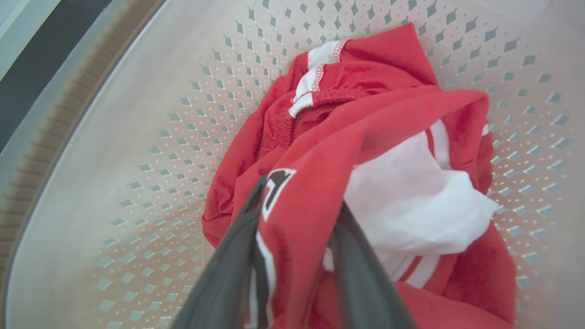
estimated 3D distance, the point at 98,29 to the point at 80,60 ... 2.1 centimeters
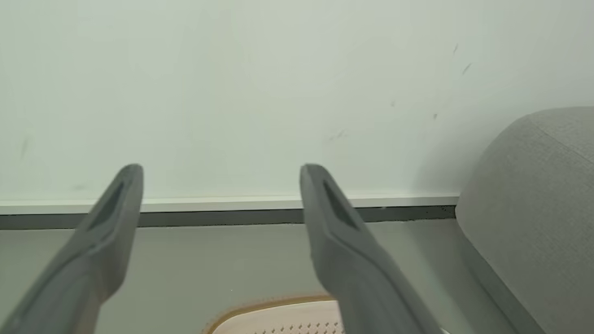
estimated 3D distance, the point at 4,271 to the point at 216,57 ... 52.5 centimeters
